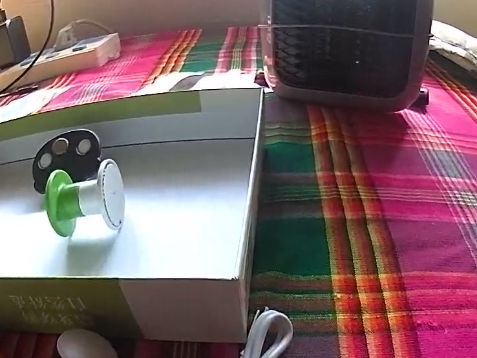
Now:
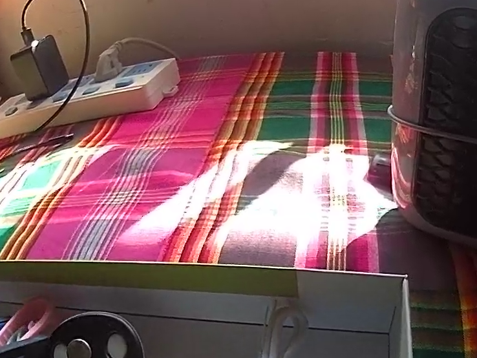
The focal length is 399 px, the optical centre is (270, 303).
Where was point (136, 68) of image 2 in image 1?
[87, 40]
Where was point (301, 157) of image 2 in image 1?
[208, 76]
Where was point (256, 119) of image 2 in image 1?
[179, 64]
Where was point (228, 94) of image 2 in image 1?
[158, 54]
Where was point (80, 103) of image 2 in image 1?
[43, 65]
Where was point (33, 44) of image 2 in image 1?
[7, 22]
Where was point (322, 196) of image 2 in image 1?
hidden
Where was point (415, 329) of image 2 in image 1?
[278, 135]
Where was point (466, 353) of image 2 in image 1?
[314, 143]
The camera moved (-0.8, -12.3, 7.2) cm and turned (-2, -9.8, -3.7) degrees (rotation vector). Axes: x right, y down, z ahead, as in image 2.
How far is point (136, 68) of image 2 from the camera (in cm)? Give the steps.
Match in image 1: (87, 40)
Lens distortion: too large to triangulate
Depth by eye ≈ 33.2 cm
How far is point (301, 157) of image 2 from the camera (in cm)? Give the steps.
Match in image 1: (208, 76)
Lens distortion: too large to triangulate
Depth by eye ≈ 23.5 cm
